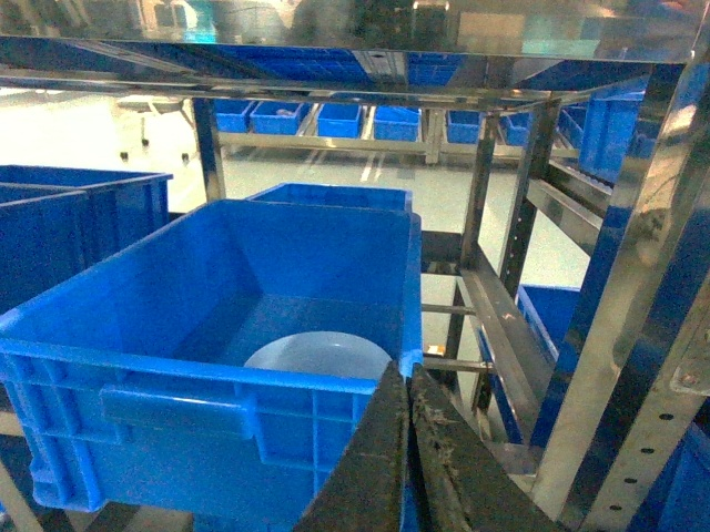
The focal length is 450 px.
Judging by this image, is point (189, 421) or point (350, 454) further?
point (189, 421)

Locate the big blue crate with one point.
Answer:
(166, 321)

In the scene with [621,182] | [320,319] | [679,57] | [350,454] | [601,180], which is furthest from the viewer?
[601,180]

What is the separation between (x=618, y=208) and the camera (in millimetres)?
310

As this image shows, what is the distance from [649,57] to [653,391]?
30.0 centimetres

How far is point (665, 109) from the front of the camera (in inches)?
10.48

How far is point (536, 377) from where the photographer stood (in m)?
0.596

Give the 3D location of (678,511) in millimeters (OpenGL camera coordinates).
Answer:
(385, -287, -533)

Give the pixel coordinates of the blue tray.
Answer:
(300,279)

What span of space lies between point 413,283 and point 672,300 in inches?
8.76

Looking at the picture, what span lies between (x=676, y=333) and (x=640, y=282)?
0.095m

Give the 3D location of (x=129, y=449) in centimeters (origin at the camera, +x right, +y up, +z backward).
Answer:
(-17.6, -13.2, -33.4)

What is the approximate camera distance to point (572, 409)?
382mm

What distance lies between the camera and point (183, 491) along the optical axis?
34.9 cm

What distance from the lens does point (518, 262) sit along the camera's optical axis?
1.060 meters

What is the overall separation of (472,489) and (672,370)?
1.384ft

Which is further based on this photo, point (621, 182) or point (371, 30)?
point (621, 182)

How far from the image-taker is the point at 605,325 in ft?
1.101

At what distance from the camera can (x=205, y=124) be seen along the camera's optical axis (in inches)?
41.83
